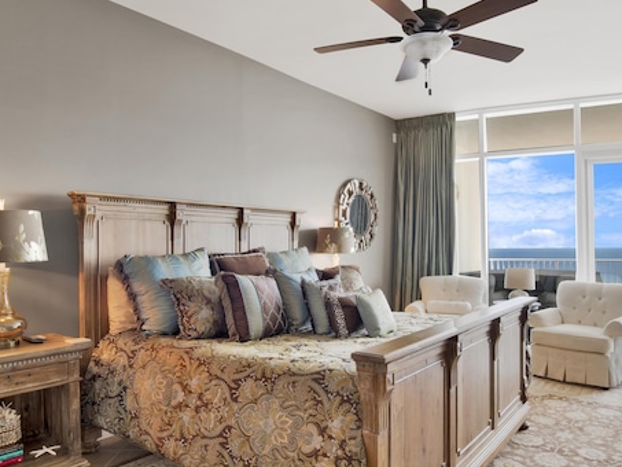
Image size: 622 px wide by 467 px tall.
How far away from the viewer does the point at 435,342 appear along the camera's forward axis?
2011 mm

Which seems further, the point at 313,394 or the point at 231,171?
the point at 231,171

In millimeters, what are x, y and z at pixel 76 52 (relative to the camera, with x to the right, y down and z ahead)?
(-1465, -1129, 3102)

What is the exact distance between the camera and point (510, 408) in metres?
2.97

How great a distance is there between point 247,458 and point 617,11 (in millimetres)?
3655

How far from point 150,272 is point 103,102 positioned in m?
1.19

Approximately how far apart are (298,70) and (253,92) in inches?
21.0

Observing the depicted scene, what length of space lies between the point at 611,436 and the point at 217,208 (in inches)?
128

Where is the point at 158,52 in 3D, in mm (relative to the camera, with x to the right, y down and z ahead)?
(-1094, -1303, 3540)

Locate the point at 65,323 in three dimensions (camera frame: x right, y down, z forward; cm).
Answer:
(-149, 55, 297)

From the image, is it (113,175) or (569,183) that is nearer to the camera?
(113,175)

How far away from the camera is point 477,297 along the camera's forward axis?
5.23 m

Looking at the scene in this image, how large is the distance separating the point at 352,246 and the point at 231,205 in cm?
146

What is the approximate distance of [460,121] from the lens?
6099 mm

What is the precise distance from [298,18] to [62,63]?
5.15 ft

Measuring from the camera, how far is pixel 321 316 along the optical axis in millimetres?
2825

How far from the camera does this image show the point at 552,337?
4.30 meters

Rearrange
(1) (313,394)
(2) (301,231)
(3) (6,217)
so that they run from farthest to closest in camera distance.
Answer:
(2) (301,231)
(3) (6,217)
(1) (313,394)

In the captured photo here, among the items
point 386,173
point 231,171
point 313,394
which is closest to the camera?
point 313,394

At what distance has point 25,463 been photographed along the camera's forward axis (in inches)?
98.2

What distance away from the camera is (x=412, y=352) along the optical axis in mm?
1839

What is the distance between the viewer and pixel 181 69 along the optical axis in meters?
3.69

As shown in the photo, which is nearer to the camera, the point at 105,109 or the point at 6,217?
the point at 6,217
